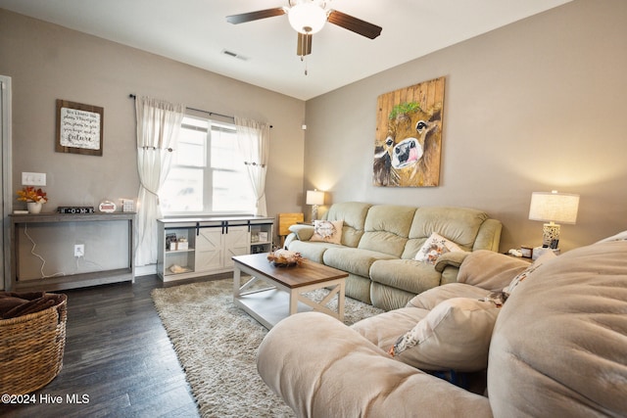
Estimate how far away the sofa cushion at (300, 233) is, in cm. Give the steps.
Opposite edges: (289, 229), (314, 229)
Real span ≈ 36.0 cm
Apparent span = 314 − 289 = 25 px
Focal length ≈ 280 px
Depth = focal length × real span ÷ apparent span = 280 × 36.0 ÷ 25 = 403.2 cm
